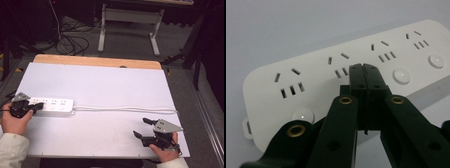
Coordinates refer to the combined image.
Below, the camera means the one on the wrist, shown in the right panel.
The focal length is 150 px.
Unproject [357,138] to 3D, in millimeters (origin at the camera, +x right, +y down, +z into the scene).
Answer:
(17, 46, 128)

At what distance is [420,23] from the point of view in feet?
0.520

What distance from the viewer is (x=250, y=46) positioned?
6.67 inches

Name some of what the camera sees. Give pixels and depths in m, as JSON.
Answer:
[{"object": "strip", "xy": [318, 75], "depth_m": 0.119}]

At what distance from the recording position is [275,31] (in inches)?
7.17

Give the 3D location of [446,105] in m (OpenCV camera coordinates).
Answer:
(0.113, 0.022, 0.147)

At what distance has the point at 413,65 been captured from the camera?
0.130 metres

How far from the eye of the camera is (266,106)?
0.344 ft

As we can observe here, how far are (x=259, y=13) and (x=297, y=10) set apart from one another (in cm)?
4.5

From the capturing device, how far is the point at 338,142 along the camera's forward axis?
0.174ft

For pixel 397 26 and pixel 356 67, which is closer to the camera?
pixel 356 67

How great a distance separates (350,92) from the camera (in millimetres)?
86

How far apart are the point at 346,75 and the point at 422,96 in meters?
0.088

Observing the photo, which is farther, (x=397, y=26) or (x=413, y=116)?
(x=397, y=26)

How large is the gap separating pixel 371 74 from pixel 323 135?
5.2 cm

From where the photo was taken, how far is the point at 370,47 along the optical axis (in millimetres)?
137

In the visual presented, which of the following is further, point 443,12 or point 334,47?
point 443,12

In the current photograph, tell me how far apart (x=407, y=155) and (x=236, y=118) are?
5.23 inches
